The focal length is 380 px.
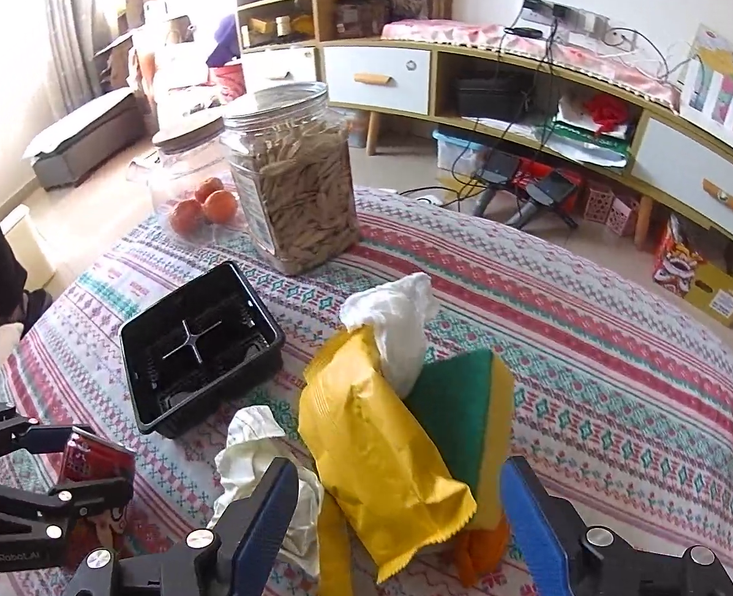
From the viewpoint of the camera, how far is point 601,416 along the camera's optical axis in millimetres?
217

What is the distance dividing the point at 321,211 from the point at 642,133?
0.807 metres

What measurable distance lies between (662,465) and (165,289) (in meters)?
0.453

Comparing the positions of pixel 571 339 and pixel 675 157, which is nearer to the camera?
pixel 571 339

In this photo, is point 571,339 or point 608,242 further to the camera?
point 608,242

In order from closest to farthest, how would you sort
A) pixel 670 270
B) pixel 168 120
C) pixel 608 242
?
pixel 670 270 → pixel 608 242 → pixel 168 120

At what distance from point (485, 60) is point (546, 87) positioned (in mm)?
185

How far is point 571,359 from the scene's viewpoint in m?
0.252

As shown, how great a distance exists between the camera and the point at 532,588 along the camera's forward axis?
148 mm

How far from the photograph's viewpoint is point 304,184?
28.5 centimetres

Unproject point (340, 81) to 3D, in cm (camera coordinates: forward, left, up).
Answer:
(105.3, 9.6, 69.1)

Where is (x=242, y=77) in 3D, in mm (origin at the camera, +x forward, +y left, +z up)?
(1296, 514, 918)

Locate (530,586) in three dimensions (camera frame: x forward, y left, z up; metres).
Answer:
(0.149, -0.090, -0.157)

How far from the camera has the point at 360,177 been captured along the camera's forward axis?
3.708 feet

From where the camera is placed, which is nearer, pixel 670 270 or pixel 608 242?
pixel 670 270

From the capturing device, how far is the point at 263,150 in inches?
10.35

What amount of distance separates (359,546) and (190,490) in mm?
114

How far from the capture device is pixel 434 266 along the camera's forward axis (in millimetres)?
325

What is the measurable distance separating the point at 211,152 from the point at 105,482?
30.5 centimetres

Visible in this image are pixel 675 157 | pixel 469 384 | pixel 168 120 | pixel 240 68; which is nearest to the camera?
pixel 469 384

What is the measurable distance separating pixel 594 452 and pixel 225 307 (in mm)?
306

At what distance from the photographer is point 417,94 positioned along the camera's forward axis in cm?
94.5

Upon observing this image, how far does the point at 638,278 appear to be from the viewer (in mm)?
772
